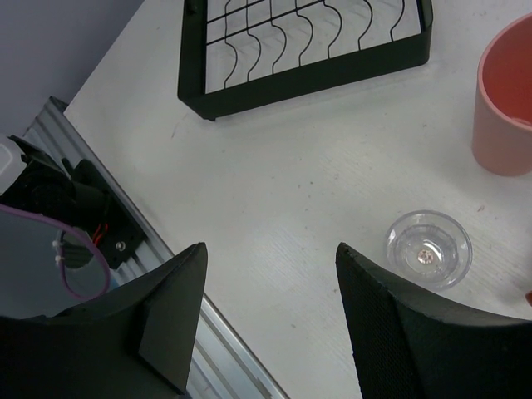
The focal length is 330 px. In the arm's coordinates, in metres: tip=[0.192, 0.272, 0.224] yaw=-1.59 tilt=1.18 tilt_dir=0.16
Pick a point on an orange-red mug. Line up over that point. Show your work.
Orange-red mug: pixel (503, 74)
Going straight down, the gripper lands at: (354, 271)
Offset right in the image ≈ 0.135 m
Offset up in the image ≈ 0.137 m
Image right, in the arm's axes = (cos(yaw), sin(yaw)) = (cos(-1.59), sin(-1.59)) = (-0.019, -1.000)
Image up, in the arm's axes = (-sin(yaw), cos(yaw)) = (1.000, -0.019)
Move = offset right × image right + offset up × image up = 0.135 × (-0.019, -1.000) + 0.137 × (1.000, -0.019) = (0.134, -0.138) m
Target = tip + move = (0.192, 0.272) + (0.134, -0.138) = (0.326, 0.134) m
Length of the move = √(0.134² + (-0.138)²) = 0.192 m
Lined up already (within 0.02 m)? 0.192 ≥ 0.02, so no
